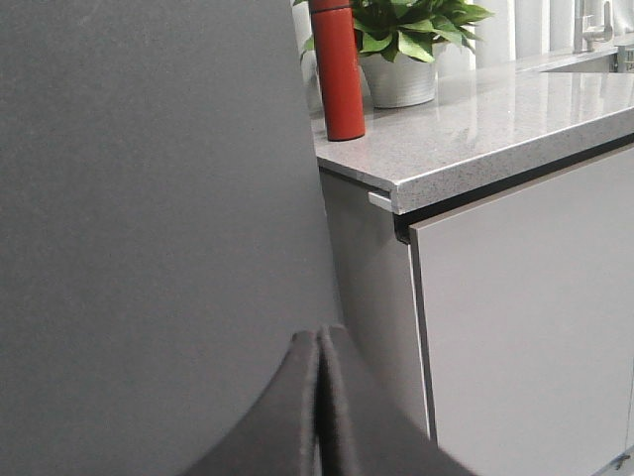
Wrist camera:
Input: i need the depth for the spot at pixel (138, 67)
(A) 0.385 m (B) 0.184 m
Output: A
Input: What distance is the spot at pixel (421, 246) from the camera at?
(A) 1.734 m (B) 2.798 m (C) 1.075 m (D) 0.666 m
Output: D
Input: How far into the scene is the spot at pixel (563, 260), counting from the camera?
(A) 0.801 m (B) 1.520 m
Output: A
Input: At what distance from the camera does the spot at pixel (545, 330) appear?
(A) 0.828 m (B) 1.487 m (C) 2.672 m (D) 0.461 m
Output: A
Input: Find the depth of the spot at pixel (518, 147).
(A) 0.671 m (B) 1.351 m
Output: A
